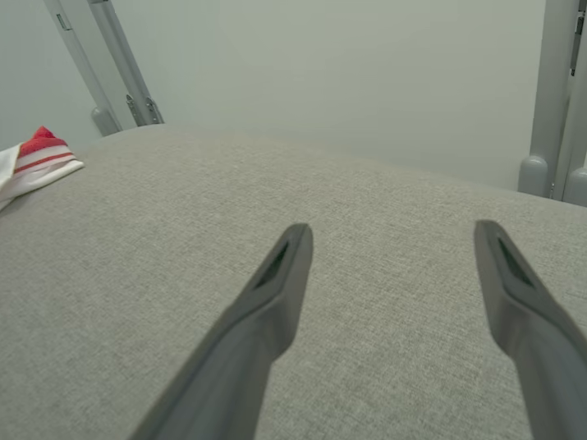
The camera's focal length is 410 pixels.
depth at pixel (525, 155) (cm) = 53.1
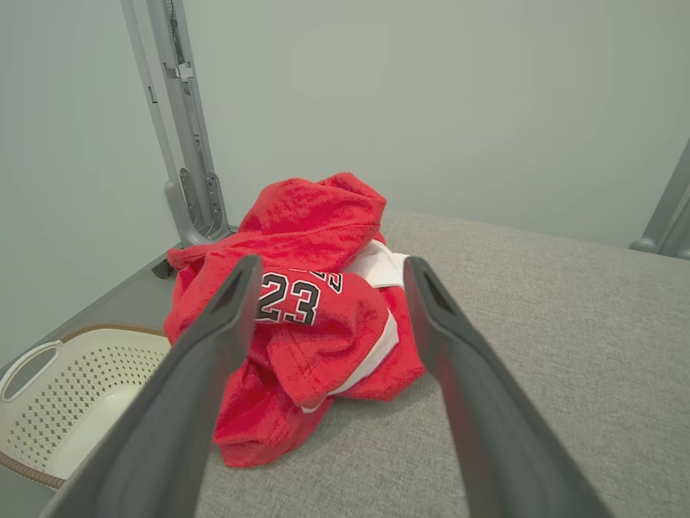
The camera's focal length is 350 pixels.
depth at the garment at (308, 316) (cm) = 20.4
